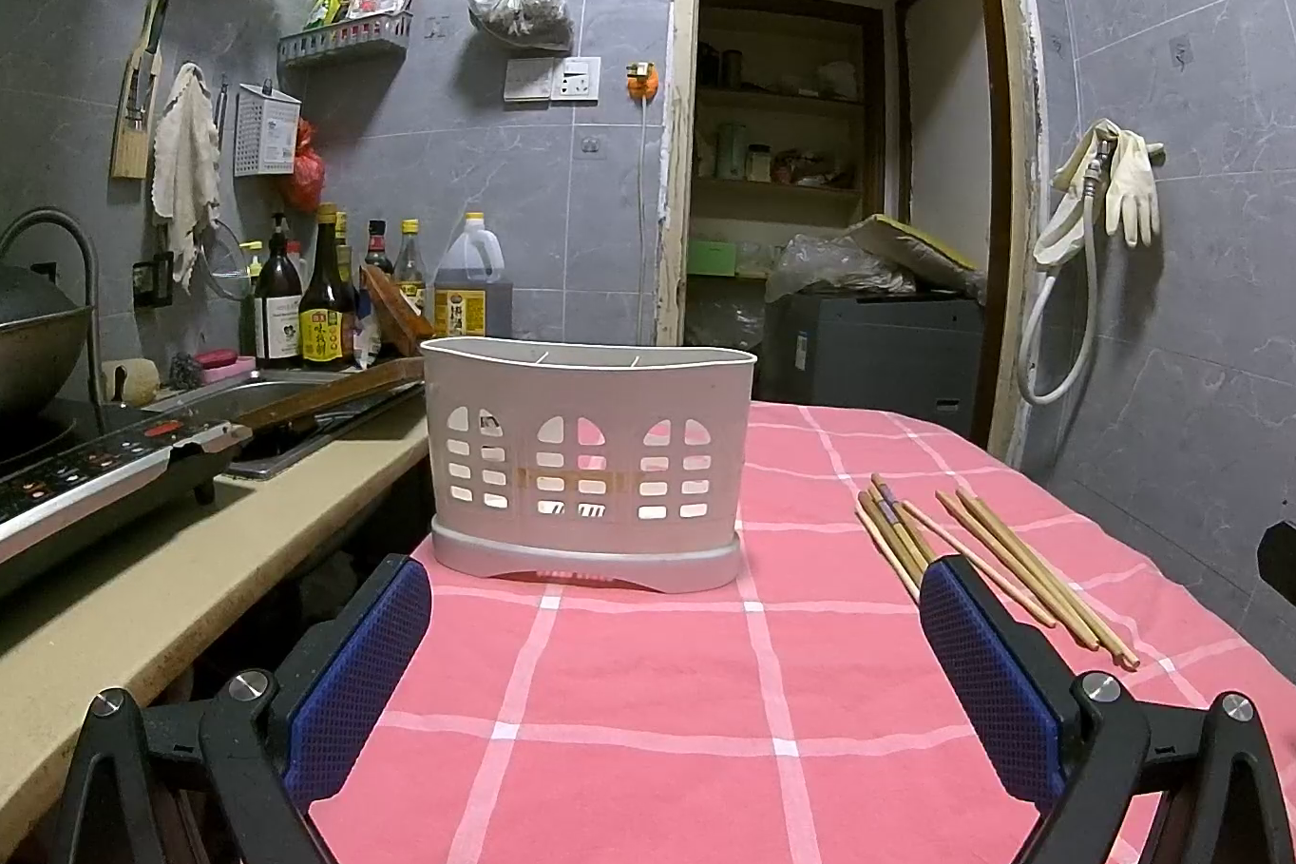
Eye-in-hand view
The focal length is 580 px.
Find the true width of the white perforated utensil holder at [595, 463]. (Unit: cm)
Answer: About 17.6 cm.
Could you estimate how far the doorway at [769, 4] is from the camera (cm)?
Answer: I'd estimate 199.6 cm.
Would you say the hose at [1091, 180] or the white perforated utensil holder at [595, 463] is farther from the camera?
Answer: The hose, by depth.
